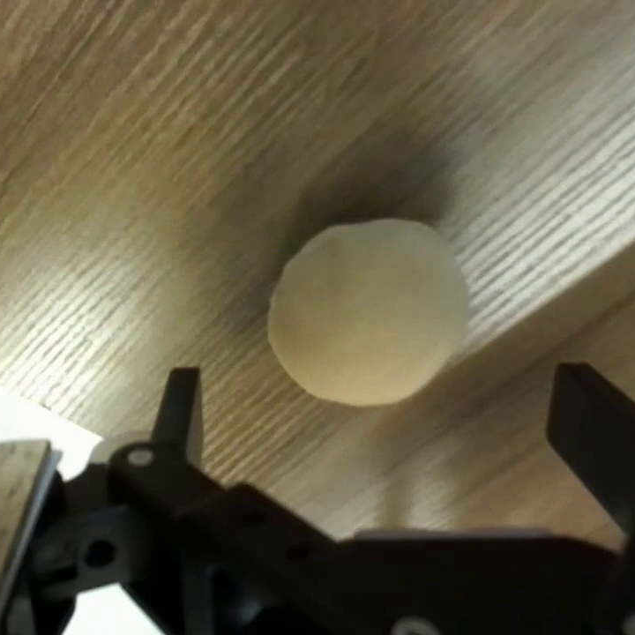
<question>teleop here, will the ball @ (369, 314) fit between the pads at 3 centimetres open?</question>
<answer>No.</answer>
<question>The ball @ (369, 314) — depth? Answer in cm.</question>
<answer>15.0</answer>
